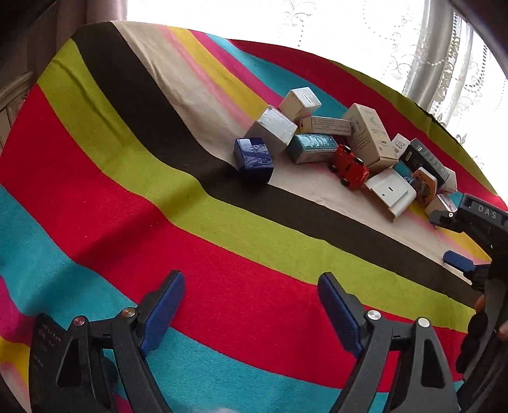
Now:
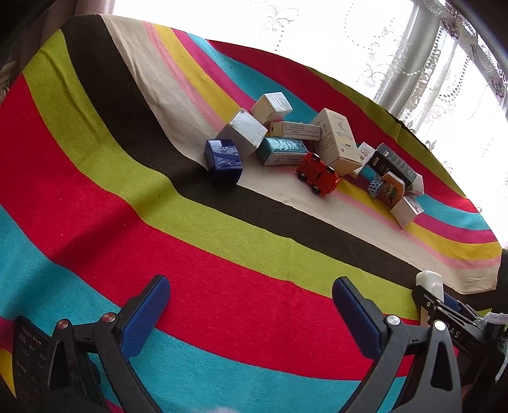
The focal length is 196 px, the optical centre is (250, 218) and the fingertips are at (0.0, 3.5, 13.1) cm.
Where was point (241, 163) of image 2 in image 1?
[272, 162]
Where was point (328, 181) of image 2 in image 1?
[357, 173]
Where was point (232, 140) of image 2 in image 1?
[262, 138]
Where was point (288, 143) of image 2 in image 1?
[318, 139]
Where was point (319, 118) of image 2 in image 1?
[351, 115]
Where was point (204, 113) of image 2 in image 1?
[231, 111]
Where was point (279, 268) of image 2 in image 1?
[311, 272]
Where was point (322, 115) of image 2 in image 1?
[353, 111]
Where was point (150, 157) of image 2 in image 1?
[177, 158]
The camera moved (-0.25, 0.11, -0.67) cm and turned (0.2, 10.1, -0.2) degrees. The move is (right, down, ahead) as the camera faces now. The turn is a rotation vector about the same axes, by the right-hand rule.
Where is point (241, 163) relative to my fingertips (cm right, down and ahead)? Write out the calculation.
Match in image 1: (272, 162)
Lens distortion: small
With the camera's turn undone = (272, 162) rotated by (-0.2, -10.1, 0.2) degrees = (238, 163)
Parallax in x = 238 - 241 = -3 px, too small to triangulate
Depth by eye ≈ 18.9 cm
Right of the camera = (x - centre x) · depth / focal length = (241 - 250) · 18.9 / 196 = -0.9 cm
Down from the camera = (y - centre y) · depth / focal length = (163 - 218) · 18.9 / 196 = -5.3 cm
Offset = (right, down, depth) - fingertips = (-0.9, -5.3, 18.9) - (0.0, 3.5, 13.1) = (-0.9, -8.8, 5.8) cm
Between the fingers? no
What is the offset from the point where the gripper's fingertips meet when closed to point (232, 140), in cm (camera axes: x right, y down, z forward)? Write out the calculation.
Match in image 1: (262, 138)
Lens distortion: small
With the camera's turn undone = (262, 138) rotated by (-0.2, -10.1, 0.2) degrees = (228, 138)
Parallax in x = 228 - 232 = -4 px, too small to triangulate
Depth by eye ≈ 21.1 cm
Right of the camera ≈ -2.0 cm
Down from the camera ≈ -9.0 cm
Offset = (right, down, depth) - fingertips = (-2.0, -9.0, 21.1) - (0.0, 3.5, 13.1) = (-2.0, -12.5, 8.0) cm
Between the fingers? no
